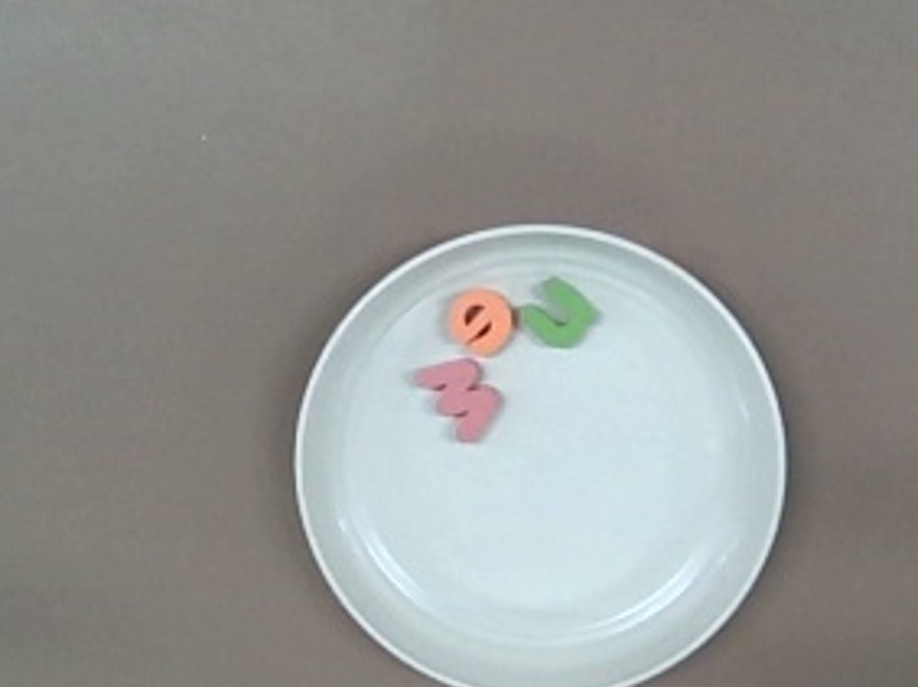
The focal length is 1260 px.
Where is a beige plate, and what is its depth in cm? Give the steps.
Position in the image: (561, 555)
Endpoints: (294, 463), (786, 463)
Size in pixels = 786 − 294 = 492 px
True size ≈ 20.0 cm
Depth = focal length × true size / size in pixels = 1260 × 20.0 / 492 = 51.2 cm
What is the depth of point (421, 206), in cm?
51.2
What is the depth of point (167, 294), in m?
0.522
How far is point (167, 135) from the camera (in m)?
0.507
